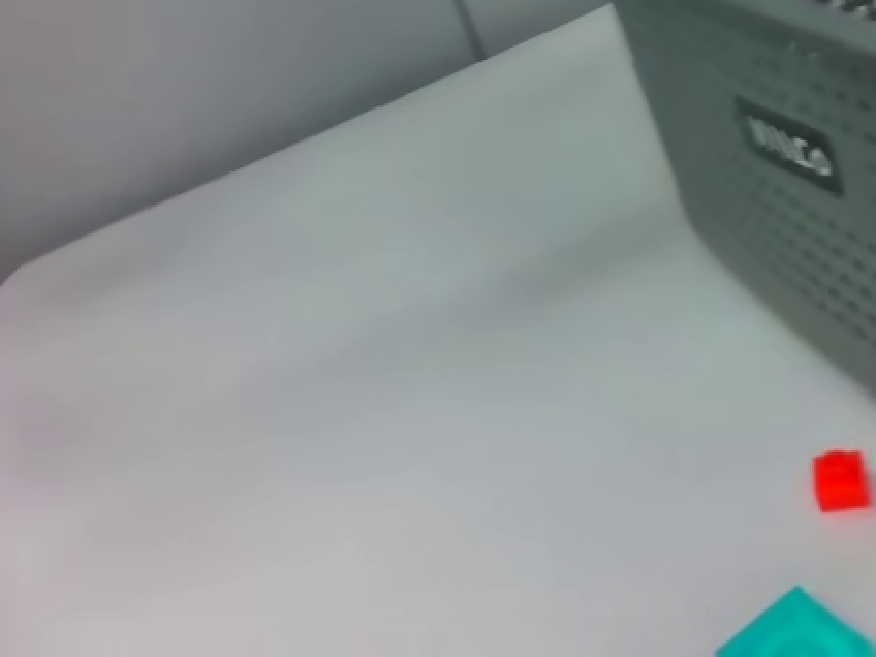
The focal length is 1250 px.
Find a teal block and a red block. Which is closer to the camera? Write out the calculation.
Teal block: at (815, 620), depth ≈ 34.5 cm
Red block: at (837, 472), depth ≈ 38.9 cm
Comparison: 34.5 < 38.9
Answer: teal block
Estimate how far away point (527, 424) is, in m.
0.47
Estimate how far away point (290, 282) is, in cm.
62.6
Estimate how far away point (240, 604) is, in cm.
43.8
